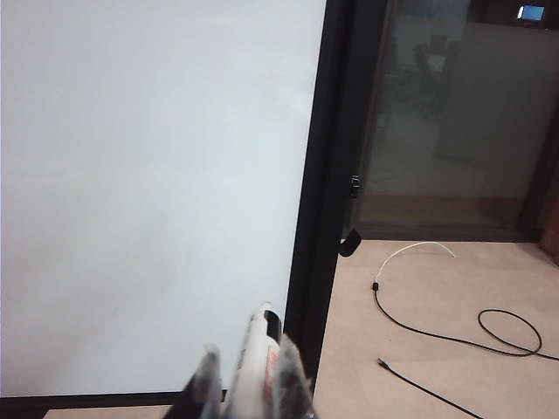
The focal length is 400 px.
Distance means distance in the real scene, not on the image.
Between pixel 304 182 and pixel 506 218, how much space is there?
2435 millimetres

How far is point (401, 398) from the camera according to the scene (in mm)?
1238

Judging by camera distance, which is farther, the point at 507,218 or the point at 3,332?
the point at 507,218

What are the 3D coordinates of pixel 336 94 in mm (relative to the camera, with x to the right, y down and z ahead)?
(37, -81, 283)

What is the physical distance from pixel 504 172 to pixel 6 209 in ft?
7.93

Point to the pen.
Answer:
[259, 350]

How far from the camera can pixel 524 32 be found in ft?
6.26

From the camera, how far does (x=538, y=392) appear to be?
130.9 cm

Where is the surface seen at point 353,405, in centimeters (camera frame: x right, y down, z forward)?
(20.6, 59.2, 119.7)

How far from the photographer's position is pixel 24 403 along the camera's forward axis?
360mm

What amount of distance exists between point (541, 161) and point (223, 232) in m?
2.43

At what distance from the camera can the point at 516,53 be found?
1946mm

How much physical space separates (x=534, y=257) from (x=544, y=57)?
108.2 cm

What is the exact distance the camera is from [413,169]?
2148 millimetres

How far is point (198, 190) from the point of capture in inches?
12.04

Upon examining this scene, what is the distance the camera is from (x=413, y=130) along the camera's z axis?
6.720 feet

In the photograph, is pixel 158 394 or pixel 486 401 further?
pixel 486 401

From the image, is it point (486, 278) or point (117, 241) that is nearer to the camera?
point (117, 241)
